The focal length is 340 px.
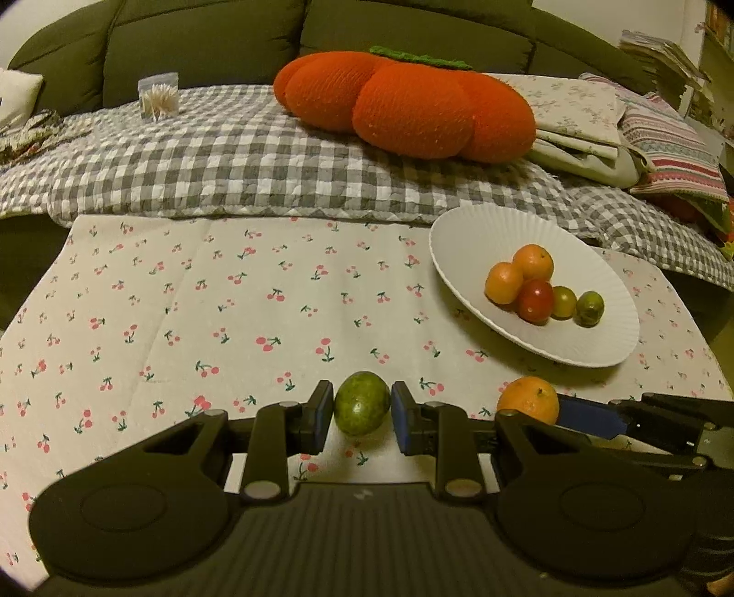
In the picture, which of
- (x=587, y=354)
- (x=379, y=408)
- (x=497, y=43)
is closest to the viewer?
(x=379, y=408)

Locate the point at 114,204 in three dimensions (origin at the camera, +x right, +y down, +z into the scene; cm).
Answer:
(-28.4, -12.0, 30.2)

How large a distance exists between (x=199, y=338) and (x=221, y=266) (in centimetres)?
8.0

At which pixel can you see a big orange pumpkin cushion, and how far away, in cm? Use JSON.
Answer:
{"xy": [403, 105], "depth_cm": 29.2}

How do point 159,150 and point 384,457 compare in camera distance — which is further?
point 159,150

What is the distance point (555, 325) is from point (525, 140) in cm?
23.3

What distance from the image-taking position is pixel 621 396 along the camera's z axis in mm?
223

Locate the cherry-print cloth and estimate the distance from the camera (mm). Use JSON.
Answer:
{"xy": [229, 298], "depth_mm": 255}

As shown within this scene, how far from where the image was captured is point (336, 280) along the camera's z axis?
10.87 inches

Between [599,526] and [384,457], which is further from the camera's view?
[384,457]

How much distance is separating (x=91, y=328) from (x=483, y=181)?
431mm

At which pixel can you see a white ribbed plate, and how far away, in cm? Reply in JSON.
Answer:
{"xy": [472, 229], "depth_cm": 31.8}

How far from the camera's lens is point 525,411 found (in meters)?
0.158

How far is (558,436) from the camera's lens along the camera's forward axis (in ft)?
0.253

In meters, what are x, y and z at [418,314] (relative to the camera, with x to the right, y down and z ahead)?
(0.043, 0.005, 0.262)

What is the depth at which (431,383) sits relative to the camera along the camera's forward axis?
22.0 centimetres

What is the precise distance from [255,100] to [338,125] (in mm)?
316

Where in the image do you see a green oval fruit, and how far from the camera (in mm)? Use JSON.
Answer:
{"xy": [361, 404], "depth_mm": 148}

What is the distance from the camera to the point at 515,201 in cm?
36.8

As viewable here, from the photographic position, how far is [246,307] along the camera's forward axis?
0.822 ft

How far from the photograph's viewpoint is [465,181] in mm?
366

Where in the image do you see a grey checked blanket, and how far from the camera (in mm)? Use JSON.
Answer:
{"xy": [229, 160], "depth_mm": 321}
